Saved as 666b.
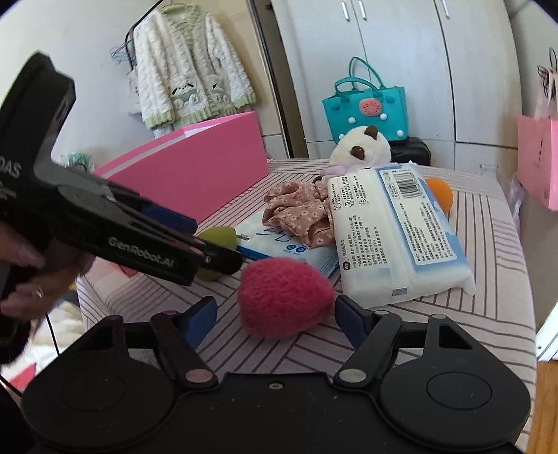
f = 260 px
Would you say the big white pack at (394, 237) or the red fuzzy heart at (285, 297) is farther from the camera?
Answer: the big white pack
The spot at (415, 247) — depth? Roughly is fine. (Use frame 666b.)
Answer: 6 inches
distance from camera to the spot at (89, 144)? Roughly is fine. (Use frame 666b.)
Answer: 45 inches
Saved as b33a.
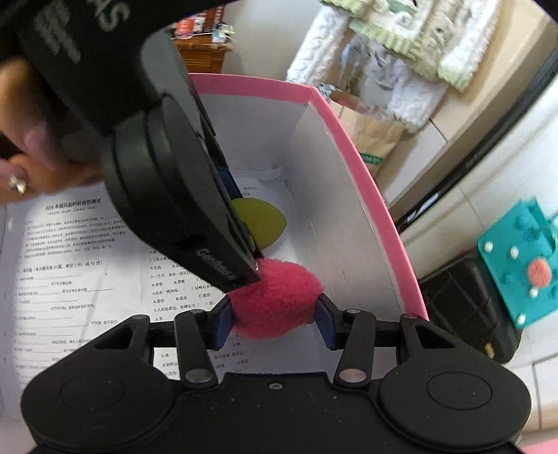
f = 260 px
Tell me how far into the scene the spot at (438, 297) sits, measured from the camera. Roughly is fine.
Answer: 25 inches
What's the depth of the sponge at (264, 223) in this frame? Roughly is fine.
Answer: 7 inches
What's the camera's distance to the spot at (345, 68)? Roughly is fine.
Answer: 41 inches
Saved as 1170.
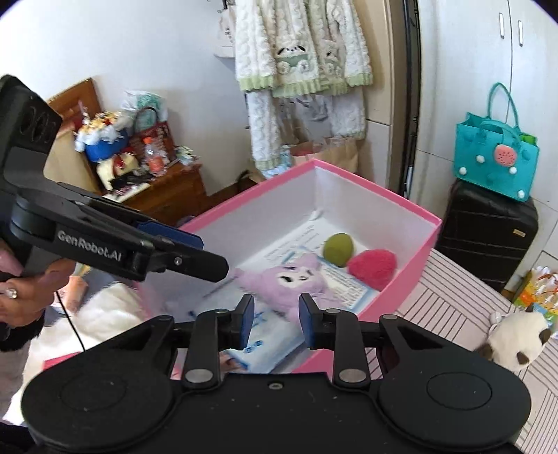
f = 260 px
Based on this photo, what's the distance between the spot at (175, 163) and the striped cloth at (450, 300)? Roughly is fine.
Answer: 43 inches
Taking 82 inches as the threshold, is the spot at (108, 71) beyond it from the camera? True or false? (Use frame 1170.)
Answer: false
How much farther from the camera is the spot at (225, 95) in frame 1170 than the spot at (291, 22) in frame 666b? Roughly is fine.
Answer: 18 inches
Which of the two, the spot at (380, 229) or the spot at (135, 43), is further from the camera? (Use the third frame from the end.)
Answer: the spot at (135, 43)
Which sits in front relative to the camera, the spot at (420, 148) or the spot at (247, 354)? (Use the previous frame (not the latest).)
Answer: the spot at (247, 354)
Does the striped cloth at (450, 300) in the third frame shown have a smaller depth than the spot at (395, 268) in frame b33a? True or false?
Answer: false
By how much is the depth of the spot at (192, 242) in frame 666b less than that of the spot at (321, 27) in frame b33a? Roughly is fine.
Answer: 16 inches
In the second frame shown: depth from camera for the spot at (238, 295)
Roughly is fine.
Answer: 5 inches
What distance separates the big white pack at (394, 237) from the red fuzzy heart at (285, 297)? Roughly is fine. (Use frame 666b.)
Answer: 4 inches
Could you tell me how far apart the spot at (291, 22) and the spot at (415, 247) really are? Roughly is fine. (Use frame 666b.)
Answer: 46 inches
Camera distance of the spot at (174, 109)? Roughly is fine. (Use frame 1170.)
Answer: 46 inches
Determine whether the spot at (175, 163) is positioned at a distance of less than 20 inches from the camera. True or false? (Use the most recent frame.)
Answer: false
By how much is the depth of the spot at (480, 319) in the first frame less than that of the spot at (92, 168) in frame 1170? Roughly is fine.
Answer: 32 inches
